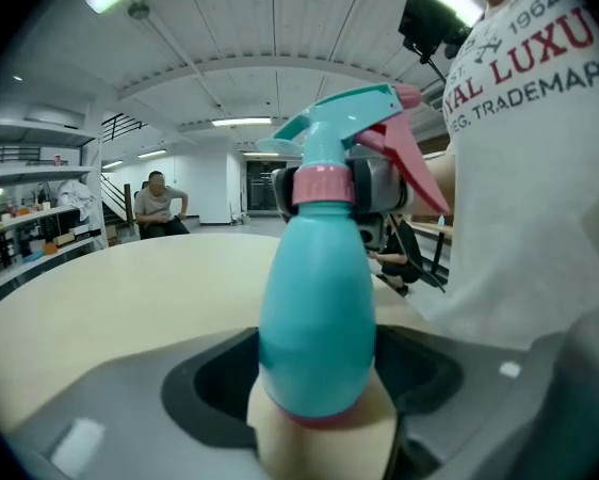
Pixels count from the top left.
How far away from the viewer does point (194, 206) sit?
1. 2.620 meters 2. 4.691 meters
2
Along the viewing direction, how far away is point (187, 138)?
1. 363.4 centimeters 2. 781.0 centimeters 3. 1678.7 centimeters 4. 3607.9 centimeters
1
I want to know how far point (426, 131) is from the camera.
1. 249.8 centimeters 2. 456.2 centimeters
1
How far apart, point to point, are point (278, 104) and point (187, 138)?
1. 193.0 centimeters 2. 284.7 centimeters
2
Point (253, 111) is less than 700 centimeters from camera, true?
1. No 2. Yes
2
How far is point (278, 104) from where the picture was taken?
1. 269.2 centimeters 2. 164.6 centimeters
1
